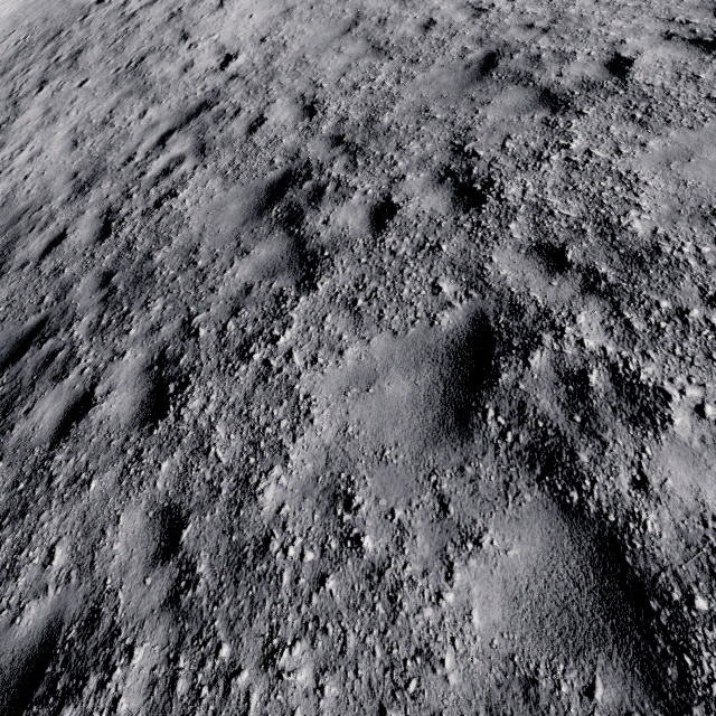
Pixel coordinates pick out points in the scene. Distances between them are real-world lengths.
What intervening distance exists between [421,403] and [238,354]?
1.97 m

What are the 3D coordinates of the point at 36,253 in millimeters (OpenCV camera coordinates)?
(-5538, -1801, 6164)

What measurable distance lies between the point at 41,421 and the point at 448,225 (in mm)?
4976

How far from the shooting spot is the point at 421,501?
2514 mm

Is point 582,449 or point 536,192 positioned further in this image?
point 536,192

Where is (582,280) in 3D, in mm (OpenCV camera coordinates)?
(2007, -696, 3203)

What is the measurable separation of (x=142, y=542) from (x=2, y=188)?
31.3 feet

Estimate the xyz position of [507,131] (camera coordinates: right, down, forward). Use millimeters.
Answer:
(1970, -2989, 4723)

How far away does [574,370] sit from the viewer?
9.09 ft

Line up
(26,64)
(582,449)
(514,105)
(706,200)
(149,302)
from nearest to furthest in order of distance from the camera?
(582,449)
(706,200)
(149,302)
(514,105)
(26,64)

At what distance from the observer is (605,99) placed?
15.2 feet

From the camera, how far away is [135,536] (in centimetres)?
289

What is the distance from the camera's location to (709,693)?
1719mm

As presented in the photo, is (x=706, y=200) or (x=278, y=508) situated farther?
(x=706, y=200)

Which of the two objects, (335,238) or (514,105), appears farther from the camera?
(514,105)

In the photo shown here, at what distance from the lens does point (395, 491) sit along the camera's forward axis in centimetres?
259

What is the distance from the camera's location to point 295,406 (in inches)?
126

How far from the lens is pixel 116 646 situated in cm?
248

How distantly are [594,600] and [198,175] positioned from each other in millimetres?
7439

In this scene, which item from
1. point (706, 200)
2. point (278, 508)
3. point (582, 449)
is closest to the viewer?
point (582, 449)

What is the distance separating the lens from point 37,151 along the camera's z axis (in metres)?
8.37

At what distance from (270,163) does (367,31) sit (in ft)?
14.9

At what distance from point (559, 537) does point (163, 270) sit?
533 cm
